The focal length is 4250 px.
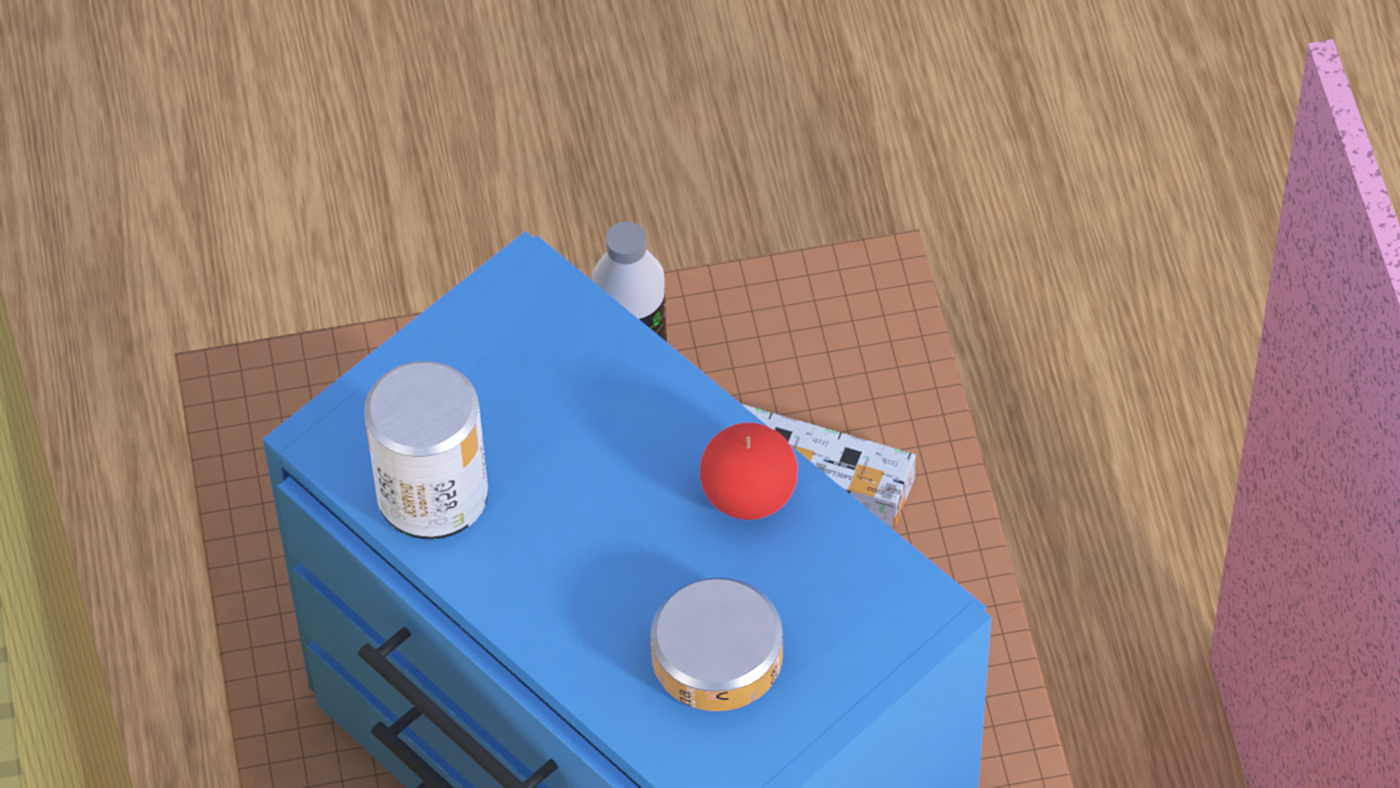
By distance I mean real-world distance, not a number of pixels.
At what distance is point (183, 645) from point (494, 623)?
136.0 centimetres

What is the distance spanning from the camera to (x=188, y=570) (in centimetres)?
414.0

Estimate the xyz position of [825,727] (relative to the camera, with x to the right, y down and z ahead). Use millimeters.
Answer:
(81, 215, 2738)

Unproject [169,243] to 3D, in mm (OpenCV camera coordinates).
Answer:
(-544, -154, 4361)

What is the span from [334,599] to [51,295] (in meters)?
1.462

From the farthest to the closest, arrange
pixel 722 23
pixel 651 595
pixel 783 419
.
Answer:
pixel 722 23 > pixel 783 419 > pixel 651 595

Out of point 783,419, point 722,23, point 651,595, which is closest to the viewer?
point 651,595

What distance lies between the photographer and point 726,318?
3327 mm

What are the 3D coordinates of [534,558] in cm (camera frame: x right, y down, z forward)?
(-10.9, 10.9, 281.3)

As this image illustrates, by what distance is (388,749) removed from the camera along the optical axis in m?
3.053

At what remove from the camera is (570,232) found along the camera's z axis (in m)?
4.360

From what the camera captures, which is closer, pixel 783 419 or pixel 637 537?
pixel 637 537

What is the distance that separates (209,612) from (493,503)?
1.327 metres

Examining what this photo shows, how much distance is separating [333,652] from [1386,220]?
0.856m

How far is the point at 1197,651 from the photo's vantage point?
160.22 inches

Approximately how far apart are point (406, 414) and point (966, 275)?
5.401 feet

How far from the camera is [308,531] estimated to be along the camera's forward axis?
2.880 meters

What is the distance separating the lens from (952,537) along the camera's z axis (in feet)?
10.532

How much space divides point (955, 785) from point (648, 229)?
1.510m

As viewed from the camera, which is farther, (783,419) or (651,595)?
(783,419)

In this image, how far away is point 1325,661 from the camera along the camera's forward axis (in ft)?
11.758

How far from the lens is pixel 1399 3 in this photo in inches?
177.52
